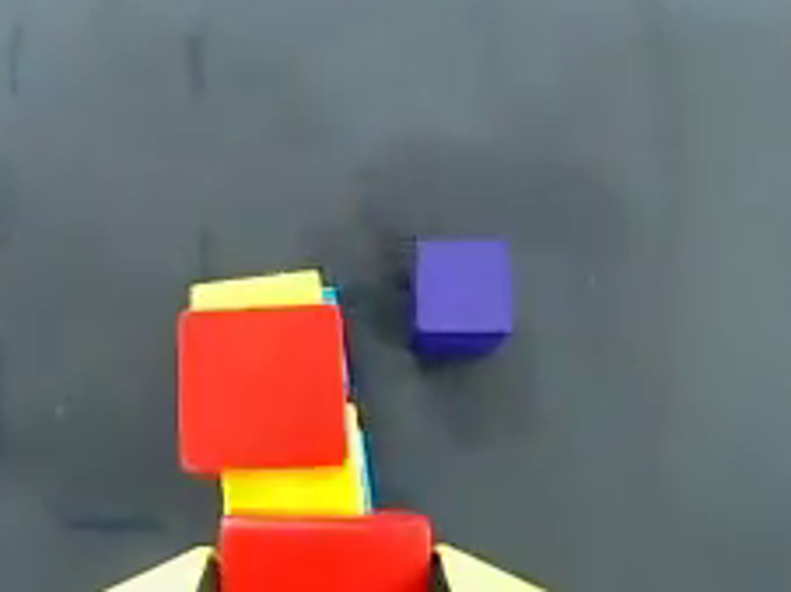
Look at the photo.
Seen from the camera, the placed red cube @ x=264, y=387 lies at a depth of 5 inches.
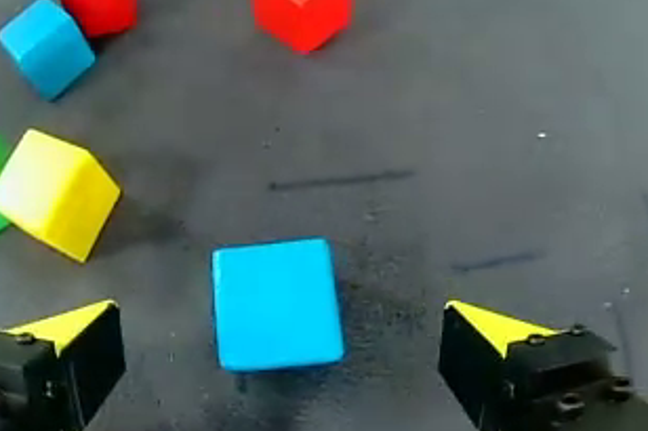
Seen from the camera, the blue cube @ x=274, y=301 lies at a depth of 4 inches.
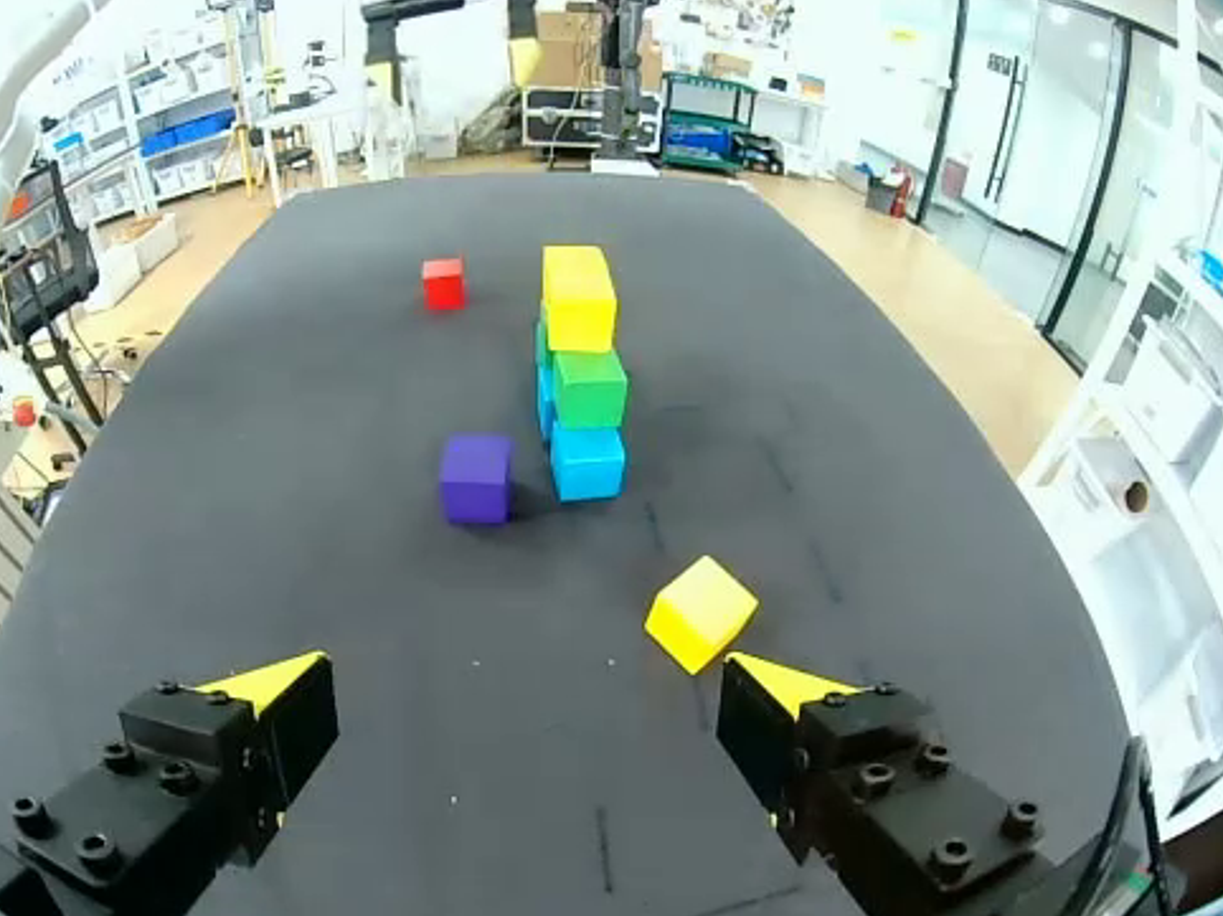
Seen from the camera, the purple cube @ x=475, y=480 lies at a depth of 9 inches.
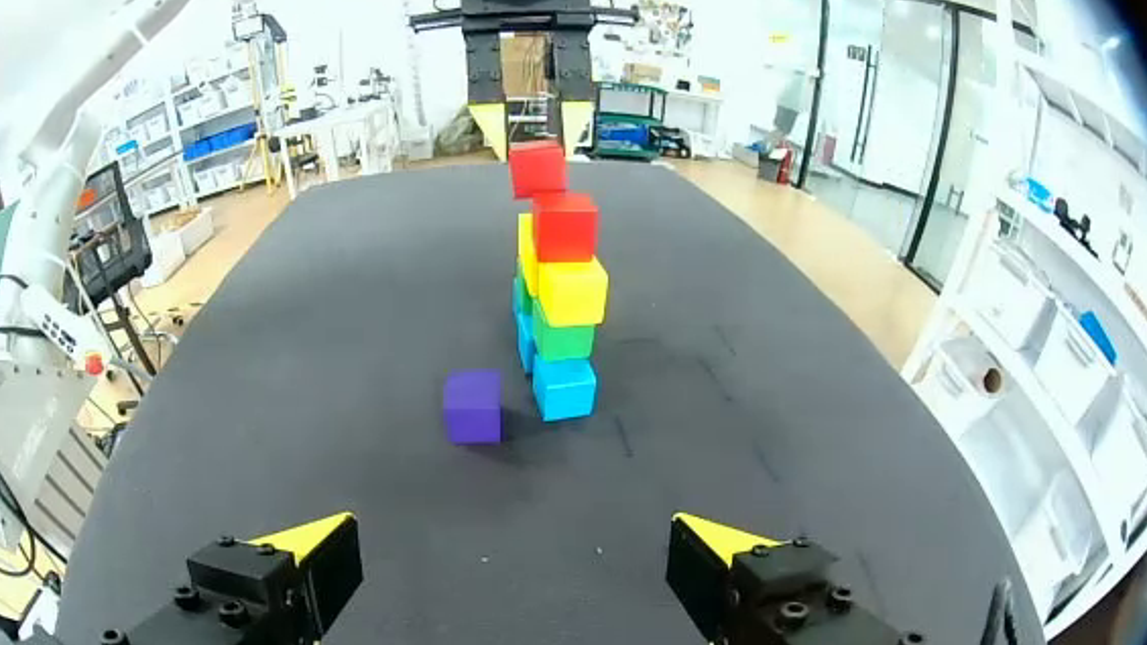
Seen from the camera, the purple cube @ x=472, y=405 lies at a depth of 9 inches.
